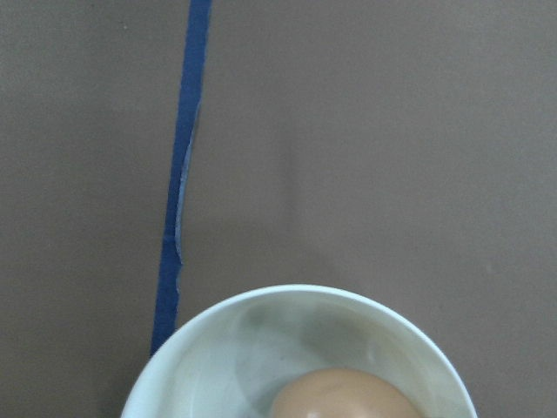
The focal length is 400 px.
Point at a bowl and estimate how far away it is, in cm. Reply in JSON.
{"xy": [223, 366], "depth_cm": 16.3}
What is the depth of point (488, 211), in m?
0.182
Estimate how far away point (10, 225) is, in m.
0.177
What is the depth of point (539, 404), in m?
0.179
